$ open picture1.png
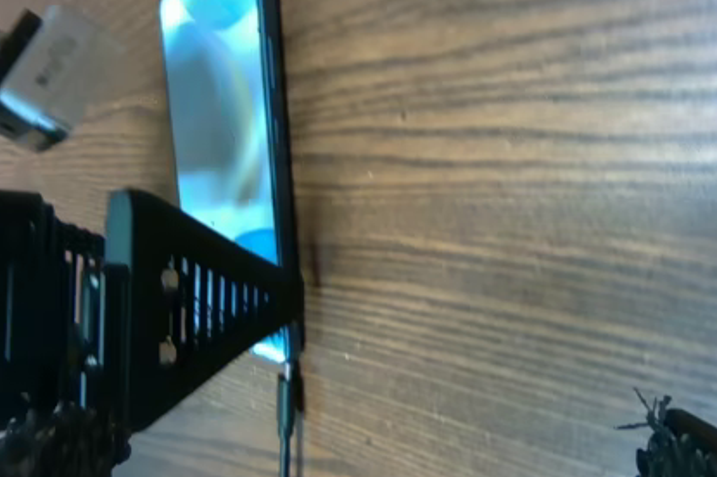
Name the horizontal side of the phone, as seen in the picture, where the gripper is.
Right.
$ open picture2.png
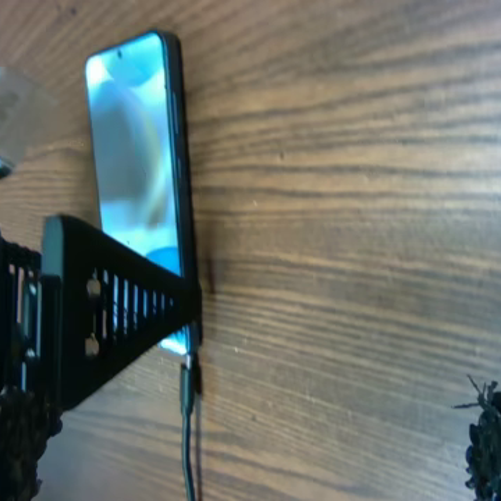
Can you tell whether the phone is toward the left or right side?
Left.
